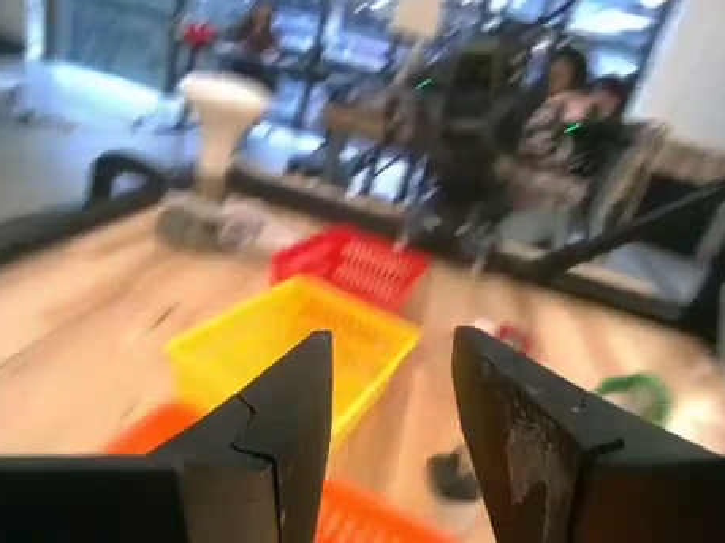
Would the yellow basket near (227,350) be on the left or right hand side of a person looking over the camera's shoulder? Format: JSON Answer: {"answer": "left"}
In standard image coordinates, is the x value of the yellow basket near (227,350) less than half the image width? Format: JSON Answer: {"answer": "yes"}
